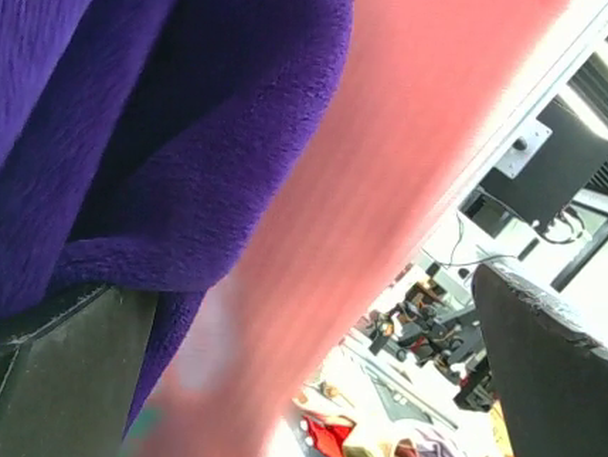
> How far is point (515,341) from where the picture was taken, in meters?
approx. 0.113 m
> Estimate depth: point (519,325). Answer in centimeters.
approx. 11.1 cm
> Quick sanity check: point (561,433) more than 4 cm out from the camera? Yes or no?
yes
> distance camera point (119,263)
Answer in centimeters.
approx. 11.5 cm
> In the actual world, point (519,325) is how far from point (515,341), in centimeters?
approx. 0.4 cm
